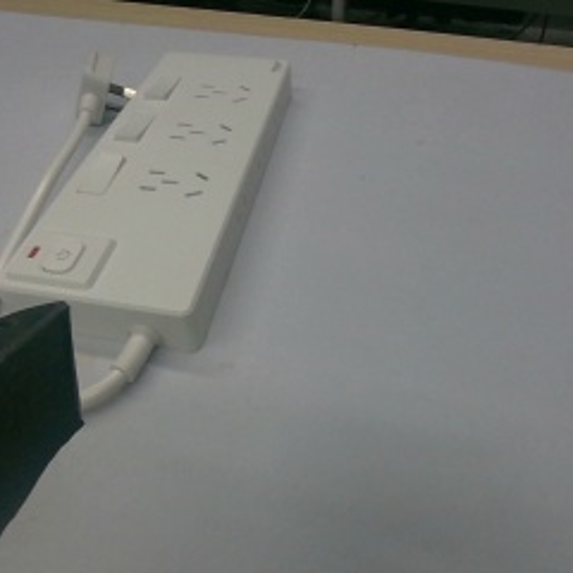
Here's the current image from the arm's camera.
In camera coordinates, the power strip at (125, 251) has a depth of 22.1 cm.
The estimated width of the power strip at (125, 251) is 9.0 cm.
